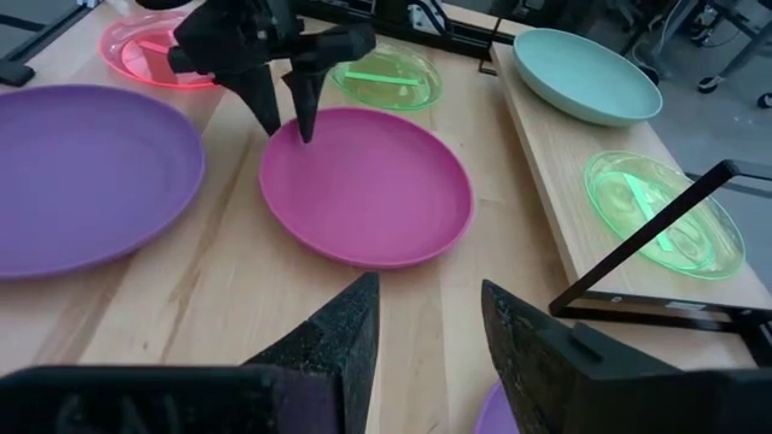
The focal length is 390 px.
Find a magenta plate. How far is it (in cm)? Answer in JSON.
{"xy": [368, 188], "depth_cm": 36.7}
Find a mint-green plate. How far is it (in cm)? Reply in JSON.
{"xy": [577, 74], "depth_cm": 51.8}
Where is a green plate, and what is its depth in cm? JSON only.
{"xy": [633, 185], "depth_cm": 39.7}
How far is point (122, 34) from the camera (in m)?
0.431
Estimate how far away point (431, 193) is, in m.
0.380
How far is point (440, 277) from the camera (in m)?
0.330
